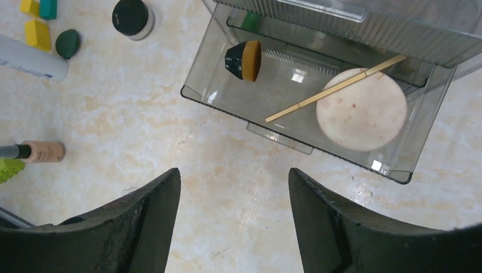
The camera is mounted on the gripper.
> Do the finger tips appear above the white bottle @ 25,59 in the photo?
no
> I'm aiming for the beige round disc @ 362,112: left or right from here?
right
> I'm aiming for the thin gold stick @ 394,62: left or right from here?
right
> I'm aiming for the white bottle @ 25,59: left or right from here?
left
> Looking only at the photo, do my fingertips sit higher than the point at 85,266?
yes
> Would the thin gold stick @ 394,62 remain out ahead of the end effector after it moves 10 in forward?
no
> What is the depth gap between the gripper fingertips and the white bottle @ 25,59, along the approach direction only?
259 mm
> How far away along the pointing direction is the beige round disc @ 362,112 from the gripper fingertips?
104 mm
